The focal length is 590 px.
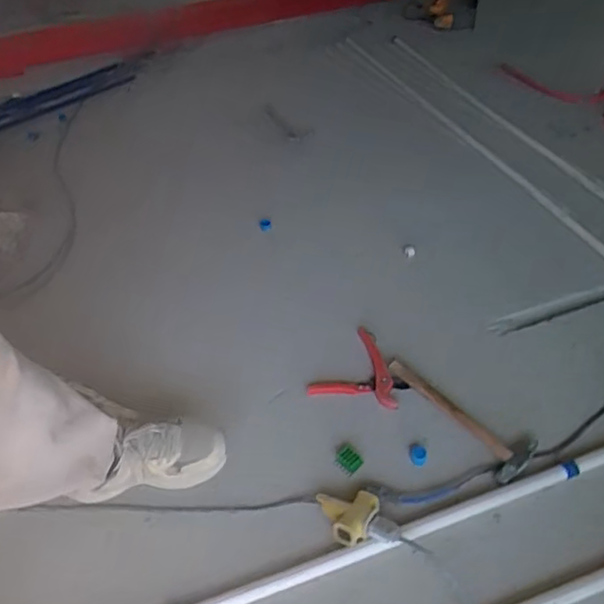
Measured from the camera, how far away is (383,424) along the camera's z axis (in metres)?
1.079

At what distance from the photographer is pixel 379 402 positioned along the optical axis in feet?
3.630

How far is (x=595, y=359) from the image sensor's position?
1.168 meters

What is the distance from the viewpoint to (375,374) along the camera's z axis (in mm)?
1159

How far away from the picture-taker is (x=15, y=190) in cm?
172.1

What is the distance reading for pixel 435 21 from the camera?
2.364 m

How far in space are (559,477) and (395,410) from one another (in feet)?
0.965

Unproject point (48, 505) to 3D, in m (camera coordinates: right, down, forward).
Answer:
(-0.434, 0.348, 1.005)

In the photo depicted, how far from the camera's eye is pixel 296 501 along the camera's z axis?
98.8cm

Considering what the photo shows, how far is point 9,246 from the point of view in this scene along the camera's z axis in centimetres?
159.0

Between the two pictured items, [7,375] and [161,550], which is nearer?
[7,375]

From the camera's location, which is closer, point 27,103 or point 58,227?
point 58,227

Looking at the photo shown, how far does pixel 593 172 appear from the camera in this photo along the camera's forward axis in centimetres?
167.6

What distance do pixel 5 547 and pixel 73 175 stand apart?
133.9 cm

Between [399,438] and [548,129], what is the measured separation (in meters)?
1.148

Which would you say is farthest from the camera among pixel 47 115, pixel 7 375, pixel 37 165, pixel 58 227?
pixel 47 115

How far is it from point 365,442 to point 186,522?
34.1 centimetres

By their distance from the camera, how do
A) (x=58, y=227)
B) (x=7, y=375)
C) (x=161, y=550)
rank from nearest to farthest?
(x=7, y=375)
(x=161, y=550)
(x=58, y=227)

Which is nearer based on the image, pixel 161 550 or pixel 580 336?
pixel 161 550

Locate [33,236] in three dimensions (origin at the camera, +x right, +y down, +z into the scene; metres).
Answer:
(-0.746, -0.183, 1.628)

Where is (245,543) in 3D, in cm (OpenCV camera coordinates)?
(-9.4, 40.0, 97.2)

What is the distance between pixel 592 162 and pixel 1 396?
5.322 feet

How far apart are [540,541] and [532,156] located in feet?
3.813
